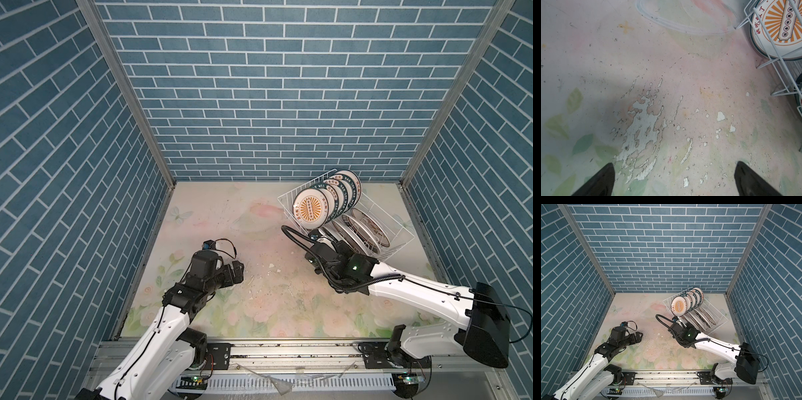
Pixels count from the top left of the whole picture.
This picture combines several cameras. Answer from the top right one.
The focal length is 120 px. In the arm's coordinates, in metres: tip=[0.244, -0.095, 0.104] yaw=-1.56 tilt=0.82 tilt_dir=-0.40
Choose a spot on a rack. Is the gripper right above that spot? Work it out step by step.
Rack: at (784, 56)
Where the gripper would land: (646, 151)
Error right in the picture ≈ 0.297 m
Error up in the picture ≈ 0.183 m
Picture right, in the arm's axes = (cos(yaw), sin(yaw)) = (cos(-1.56), sin(-1.56)) = (0.011, -1.000)
Picture up, in the arm's axes = (-sin(yaw), cos(yaw)) = (1.000, 0.011)
Move = error right × picture right + error up × picture up = 0.297 × (0.011, -1.000) + 0.183 × (1.000, 0.011) = (0.186, -0.295) m
Goal = tip + move = (0.244, -0.095) + (0.186, -0.295) = (0.430, -0.390) m
Distance to move = √(0.186² + (-0.295)²) = 0.349 m
Lined up (within 0.02 m)? 0.349 ≥ 0.02, so no
